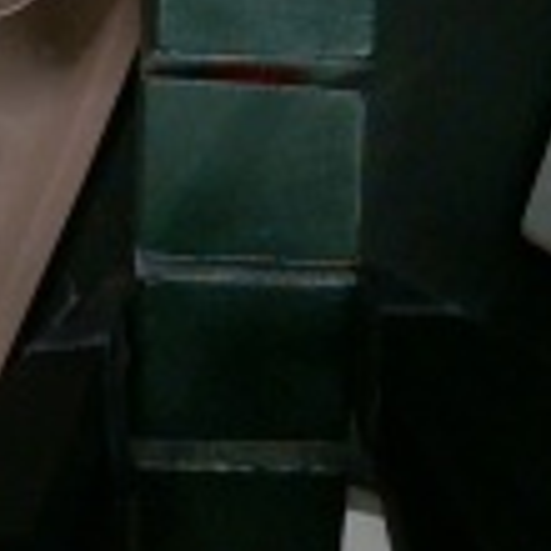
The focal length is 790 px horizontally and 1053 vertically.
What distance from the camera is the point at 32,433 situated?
9.0 cm

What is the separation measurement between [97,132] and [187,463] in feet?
0.245

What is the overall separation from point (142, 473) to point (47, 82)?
0.283ft

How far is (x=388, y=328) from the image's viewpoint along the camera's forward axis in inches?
4.61

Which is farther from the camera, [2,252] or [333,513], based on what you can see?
[2,252]

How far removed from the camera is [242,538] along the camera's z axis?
12.3cm

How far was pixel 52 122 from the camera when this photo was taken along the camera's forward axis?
0.585 ft

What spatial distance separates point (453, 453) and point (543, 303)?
0.135m

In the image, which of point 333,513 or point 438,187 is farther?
point 438,187

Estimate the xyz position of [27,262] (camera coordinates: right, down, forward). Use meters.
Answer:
(-0.057, -0.002, 0.175)

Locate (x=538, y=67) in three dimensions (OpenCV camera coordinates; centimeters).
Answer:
(6.7, -4.0, 20.8)

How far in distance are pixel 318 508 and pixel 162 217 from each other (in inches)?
1.63

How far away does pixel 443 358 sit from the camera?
4.20 inches

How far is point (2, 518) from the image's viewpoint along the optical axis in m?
0.076

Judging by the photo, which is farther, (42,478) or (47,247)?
(47,247)

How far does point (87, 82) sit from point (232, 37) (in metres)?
0.068

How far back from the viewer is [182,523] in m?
0.122

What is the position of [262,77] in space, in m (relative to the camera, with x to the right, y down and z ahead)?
(-0.002, -0.022, 0.117)

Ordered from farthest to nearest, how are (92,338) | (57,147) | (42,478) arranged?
(57,147), (92,338), (42,478)

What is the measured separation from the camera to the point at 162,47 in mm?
114

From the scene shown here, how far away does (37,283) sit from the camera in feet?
0.608

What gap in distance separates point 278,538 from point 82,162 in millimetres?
83

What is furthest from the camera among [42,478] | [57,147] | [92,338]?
[57,147]
